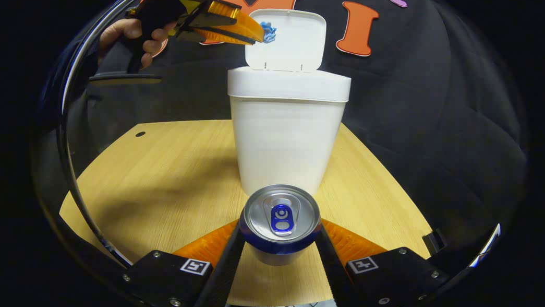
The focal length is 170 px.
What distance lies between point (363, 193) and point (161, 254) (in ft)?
1.246

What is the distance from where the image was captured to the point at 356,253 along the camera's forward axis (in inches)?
3.12

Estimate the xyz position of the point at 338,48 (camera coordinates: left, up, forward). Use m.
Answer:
(-0.231, 0.424, 0.450)

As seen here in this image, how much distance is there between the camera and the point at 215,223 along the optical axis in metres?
0.267

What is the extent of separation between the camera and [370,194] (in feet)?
1.067

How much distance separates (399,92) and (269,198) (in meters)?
0.756

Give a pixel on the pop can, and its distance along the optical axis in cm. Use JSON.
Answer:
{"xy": [280, 230], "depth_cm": 10.4}

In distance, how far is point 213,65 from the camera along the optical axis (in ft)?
1.642

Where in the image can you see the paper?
(268, 32)

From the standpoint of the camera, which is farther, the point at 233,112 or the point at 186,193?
the point at 186,193

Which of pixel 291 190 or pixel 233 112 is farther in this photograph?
pixel 233 112

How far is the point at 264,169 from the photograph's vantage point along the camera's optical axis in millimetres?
285

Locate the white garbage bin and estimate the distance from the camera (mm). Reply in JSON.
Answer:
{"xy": [285, 137], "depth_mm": 242}

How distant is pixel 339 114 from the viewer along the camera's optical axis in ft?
0.725

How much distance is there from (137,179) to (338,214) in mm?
496

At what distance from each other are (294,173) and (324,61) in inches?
19.17

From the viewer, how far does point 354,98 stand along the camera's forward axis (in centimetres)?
60.7

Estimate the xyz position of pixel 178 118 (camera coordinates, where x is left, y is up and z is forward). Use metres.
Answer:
(0.443, 0.182, 0.681)

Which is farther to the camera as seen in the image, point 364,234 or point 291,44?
point 291,44

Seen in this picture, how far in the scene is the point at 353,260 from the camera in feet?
0.217
